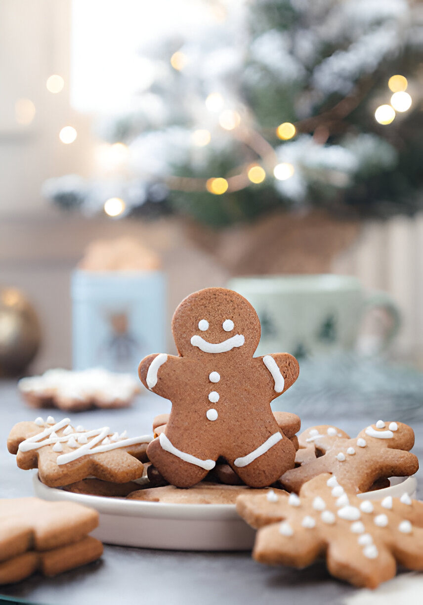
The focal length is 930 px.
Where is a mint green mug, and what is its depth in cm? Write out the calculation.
Pixel: (312, 311)
Endpoints: (228, 286), (399, 320)
Span in pixels = sqrt((399 - 228)^2 + (320 - 286)^2) = 174 px
Physical span ≈ 13.5 cm
Depth = focal length * physical span / span in pixels = 930 * 13.5 / 174 = 72.2 cm
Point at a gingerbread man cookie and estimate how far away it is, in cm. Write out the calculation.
Pixel: (218, 393)
Endpoints: (209, 288), (247, 484)
Span in pixels = sqrt((247 - 209)^2 + (484 - 288)^2) = 200 px
Physical span ≈ 9.0 cm
Depth = focal length * physical span / span in pixels = 930 * 9.0 / 200 = 41.9 cm
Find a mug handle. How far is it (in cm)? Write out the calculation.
Pixel: (391, 311)
Endpoints: (379, 290), (391, 342)
Span in pixels = sqrt((391 - 379)^2 + (342 - 290)^2) = 53 px
Physical span ≈ 4.1 cm
Depth = focal length * physical span / span in pixels = 930 * 4.1 / 53 = 71.9 cm
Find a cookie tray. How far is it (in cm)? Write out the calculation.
Pixel: (181, 520)
Endpoints: (39, 496), (414, 496)
Span in pixels = 414 - 39 = 375 px
Physical span ≈ 15.5 cm
Depth = focal length * physical span / span in pixels = 930 * 15.5 / 375 = 38.4 cm
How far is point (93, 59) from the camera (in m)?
0.96
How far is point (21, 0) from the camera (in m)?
0.94
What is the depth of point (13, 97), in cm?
97.5
